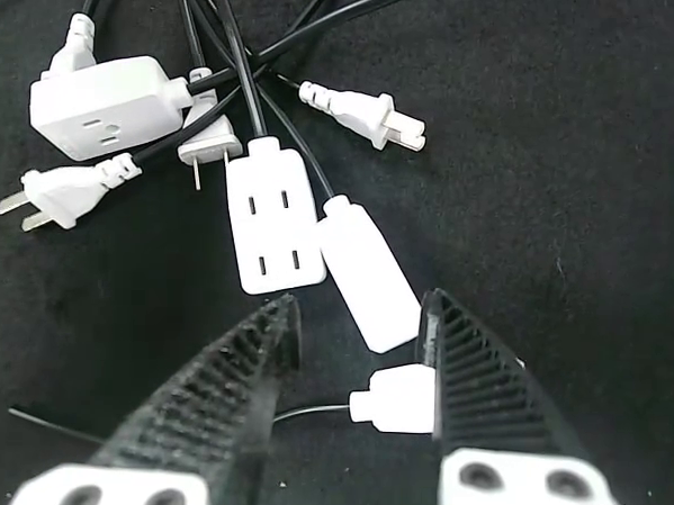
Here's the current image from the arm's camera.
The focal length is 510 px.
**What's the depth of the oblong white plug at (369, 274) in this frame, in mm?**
approx. 164 millimeters

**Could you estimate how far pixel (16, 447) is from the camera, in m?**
approx. 0.191 meters

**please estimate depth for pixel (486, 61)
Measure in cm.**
approx. 20.3 centimeters

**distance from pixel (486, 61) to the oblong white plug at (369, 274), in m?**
approx. 0.104 meters

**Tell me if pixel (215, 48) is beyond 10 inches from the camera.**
no

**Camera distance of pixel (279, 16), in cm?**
approx. 21.5 centimeters

